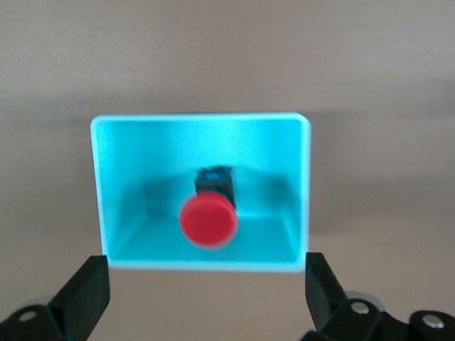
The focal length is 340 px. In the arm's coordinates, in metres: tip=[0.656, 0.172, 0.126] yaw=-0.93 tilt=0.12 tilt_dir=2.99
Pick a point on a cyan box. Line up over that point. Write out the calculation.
Cyan box: pixel (148, 156)
Where the gripper would land: (221, 215)
Error right in the picture ~ -0.073 m
Error up in the picture ~ 0.019 m
Picture right, in the arm's axes = (cos(yaw), sin(yaw)) = (cos(-0.93), sin(-0.93)) = (0.598, -0.802)
Picture up, in the arm's axes = (-sin(yaw), cos(yaw)) = (0.802, 0.598)
Move = error right * picture right + error up * picture up = -0.073 * (0.598, -0.802) + 0.019 * (0.802, 0.598) = (-0.028, 0.070) m
New position = tip + move = (0.656, 0.172) + (-0.028, 0.070) = (0.628, 0.242) m
Length of the move = sqrt((-0.028)**2 + 0.070**2) = 0.075 m
Lined up already (within 0.02 m)? 0.075 >= 0.02, so no
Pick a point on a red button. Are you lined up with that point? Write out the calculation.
Red button: pixel (208, 217)
Where the gripper would land: (221, 215)
Error right in the picture ~ -0.008 m
Error up in the picture ~ -0.001 m
Picture right, in the arm's axes = (cos(yaw), sin(yaw)) = (cos(-0.93), sin(-0.93)) = (0.598, -0.802)
Picture up, in the arm's axes = (-sin(yaw), cos(yaw)) = (0.802, 0.598)
Move = error right * picture right + error up * picture up = -0.008 * (0.598, -0.802) + (-0.001) * (0.802, 0.598) = (-0.006, 0.006) m
New position = tip + move = (0.656, 0.172) + (-0.006, 0.006) = (0.650, 0.178) m
Length of the move = sqrt((-0.006)**2 + 0.006**2) = 0.008 m
Lined up (within 0.02 m)? 0.008 < 0.02, so yes
